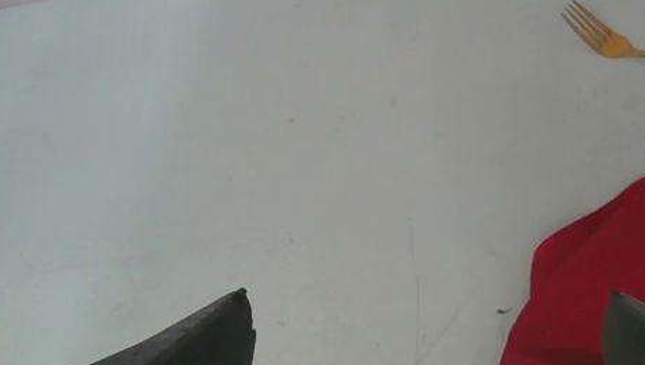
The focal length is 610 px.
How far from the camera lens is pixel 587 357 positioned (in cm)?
35.2

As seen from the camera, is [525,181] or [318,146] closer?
[525,181]

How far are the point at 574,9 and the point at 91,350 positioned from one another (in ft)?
1.802

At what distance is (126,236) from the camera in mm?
637

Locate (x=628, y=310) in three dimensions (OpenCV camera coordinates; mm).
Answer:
(65, 27, 119)

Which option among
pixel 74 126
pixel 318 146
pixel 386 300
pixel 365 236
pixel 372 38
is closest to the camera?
pixel 386 300

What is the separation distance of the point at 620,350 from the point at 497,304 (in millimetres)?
338

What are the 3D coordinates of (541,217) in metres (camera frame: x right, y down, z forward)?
(0.176, 0.027, 0.470)

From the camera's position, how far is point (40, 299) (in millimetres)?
640

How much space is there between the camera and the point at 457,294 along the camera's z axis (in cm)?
46.5

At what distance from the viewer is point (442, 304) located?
1.531 ft

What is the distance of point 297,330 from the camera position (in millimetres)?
507

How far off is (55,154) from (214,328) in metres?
0.681

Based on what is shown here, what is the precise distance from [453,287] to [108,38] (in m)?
0.565

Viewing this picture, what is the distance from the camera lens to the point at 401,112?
58.2 centimetres

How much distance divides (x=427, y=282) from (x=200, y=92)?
0.354 m

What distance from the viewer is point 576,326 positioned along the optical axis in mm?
372

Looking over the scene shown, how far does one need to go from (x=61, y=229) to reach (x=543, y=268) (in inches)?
19.40

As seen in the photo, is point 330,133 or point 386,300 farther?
point 330,133

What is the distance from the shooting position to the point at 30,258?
2.214 feet

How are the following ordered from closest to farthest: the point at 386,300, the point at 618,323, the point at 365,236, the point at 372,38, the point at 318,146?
the point at 618,323 → the point at 386,300 → the point at 365,236 → the point at 318,146 → the point at 372,38

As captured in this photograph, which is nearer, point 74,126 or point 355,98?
point 355,98

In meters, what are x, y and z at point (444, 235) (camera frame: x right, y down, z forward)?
(0.102, 0.044, 0.497)
